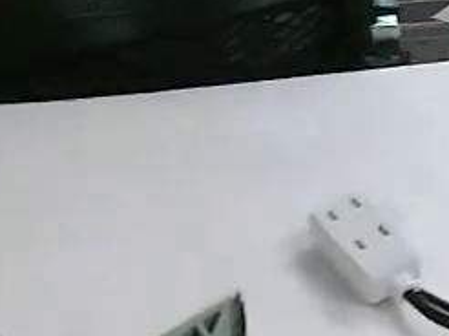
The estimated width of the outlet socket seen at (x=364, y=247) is 3.1 centimetres.
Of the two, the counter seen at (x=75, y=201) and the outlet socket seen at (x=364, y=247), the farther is the counter.
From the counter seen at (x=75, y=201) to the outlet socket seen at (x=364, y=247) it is 14.9 centimetres.
